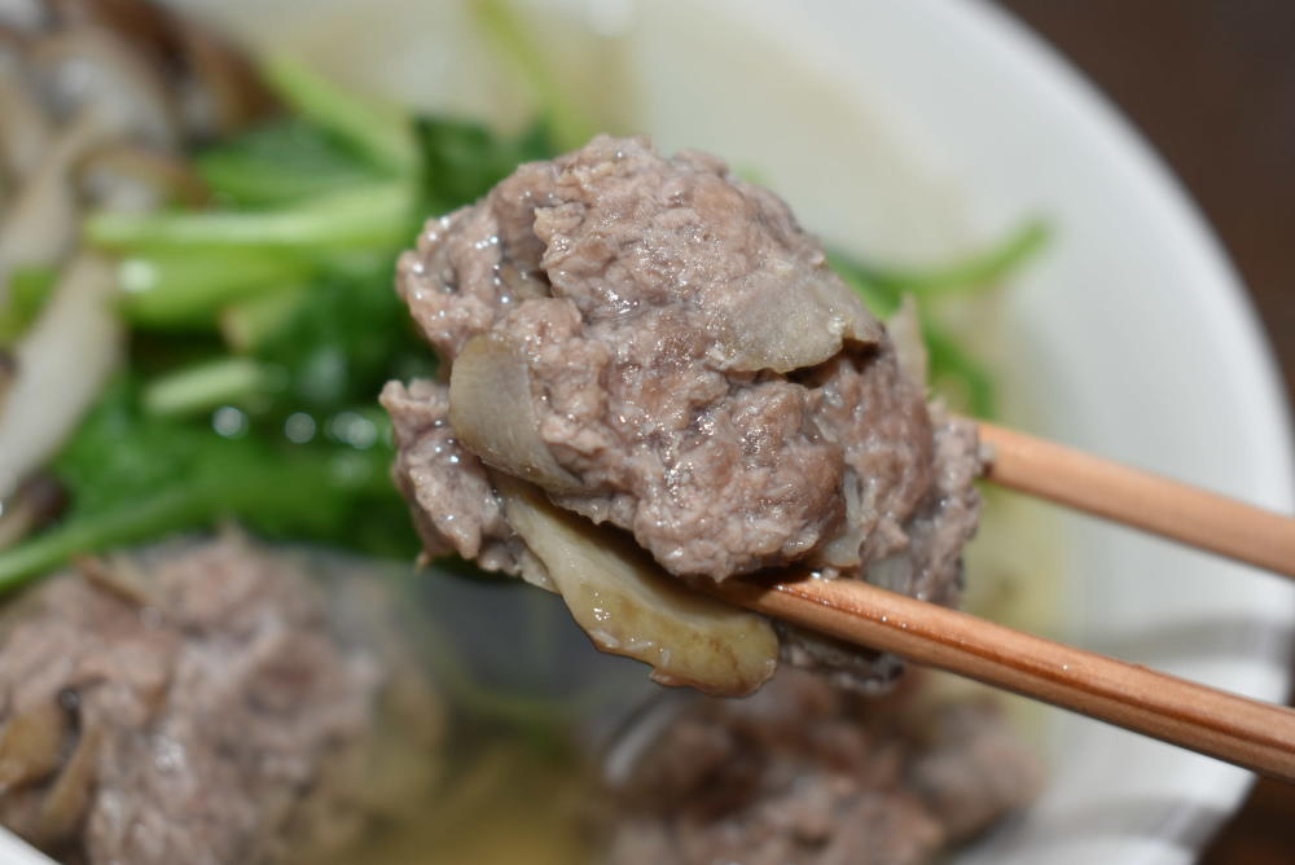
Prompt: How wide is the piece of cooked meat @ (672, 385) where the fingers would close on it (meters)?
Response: 0.036

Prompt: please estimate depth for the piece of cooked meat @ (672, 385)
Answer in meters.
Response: 0.141

